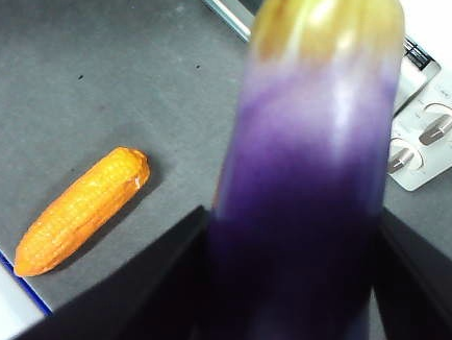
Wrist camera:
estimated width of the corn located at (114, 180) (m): 0.042
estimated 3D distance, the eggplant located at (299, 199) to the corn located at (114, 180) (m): 0.359
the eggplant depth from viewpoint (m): 0.093
